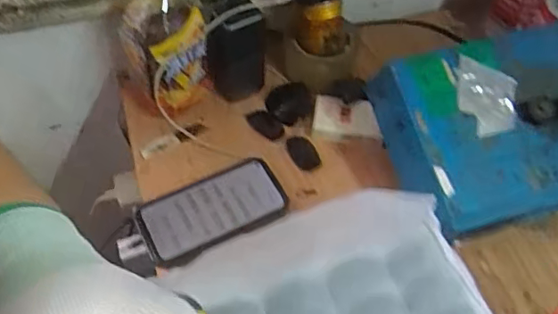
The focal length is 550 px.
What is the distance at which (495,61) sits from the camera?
0.587 metres

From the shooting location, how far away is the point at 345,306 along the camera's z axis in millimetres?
462

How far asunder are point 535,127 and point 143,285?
49.9 centimetres

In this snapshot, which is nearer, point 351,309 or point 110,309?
point 110,309

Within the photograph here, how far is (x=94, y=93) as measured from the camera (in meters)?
0.776

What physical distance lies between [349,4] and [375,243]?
0.429 metres

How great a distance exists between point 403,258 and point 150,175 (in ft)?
1.110

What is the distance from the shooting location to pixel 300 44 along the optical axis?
2.340 feet

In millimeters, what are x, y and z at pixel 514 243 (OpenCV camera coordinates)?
(265, 97, 621)

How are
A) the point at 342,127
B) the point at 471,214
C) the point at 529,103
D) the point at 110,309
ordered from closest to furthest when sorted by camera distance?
the point at 110,309, the point at 471,214, the point at 529,103, the point at 342,127

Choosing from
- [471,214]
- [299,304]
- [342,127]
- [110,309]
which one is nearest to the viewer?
[110,309]

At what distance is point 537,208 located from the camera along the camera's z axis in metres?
0.571

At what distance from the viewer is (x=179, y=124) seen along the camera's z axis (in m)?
0.690

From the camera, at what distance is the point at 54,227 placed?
10.49 inches

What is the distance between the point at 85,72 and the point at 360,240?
45.5 centimetres

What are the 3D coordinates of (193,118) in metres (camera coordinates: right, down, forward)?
(-0.107, -0.049, 0.695)

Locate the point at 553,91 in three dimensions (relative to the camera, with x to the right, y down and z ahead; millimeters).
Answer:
(301, -72, 603)

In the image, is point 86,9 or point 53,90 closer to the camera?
point 86,9

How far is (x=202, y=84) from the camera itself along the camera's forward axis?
68.4 cm

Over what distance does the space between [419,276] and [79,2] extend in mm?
477

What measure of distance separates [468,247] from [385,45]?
354mm

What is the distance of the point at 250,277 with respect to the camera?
1.558 ft

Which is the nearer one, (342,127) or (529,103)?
(529,103)
